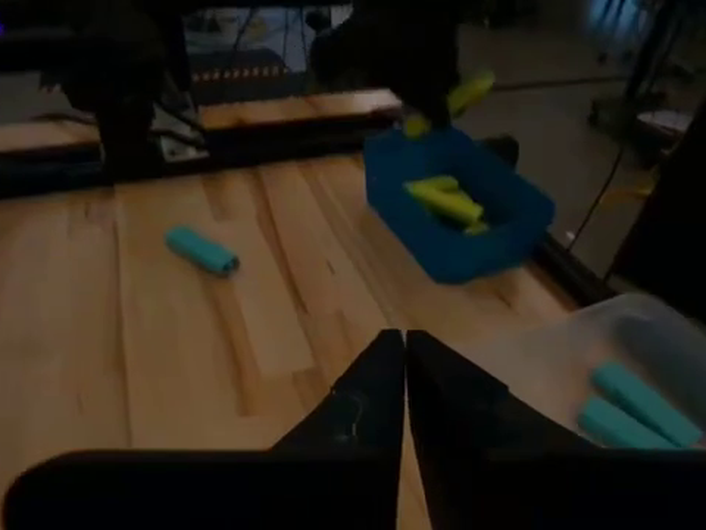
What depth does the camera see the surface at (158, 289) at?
That's 16.3 in.
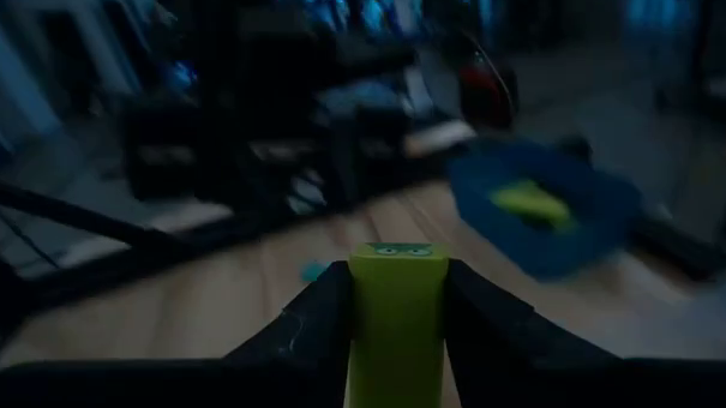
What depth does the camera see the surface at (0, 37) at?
That's 161.2 in.
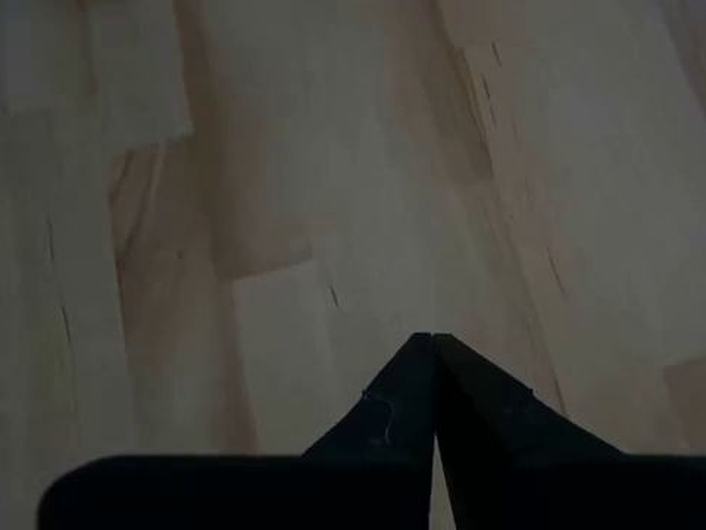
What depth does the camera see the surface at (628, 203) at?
That's 8.4 in.
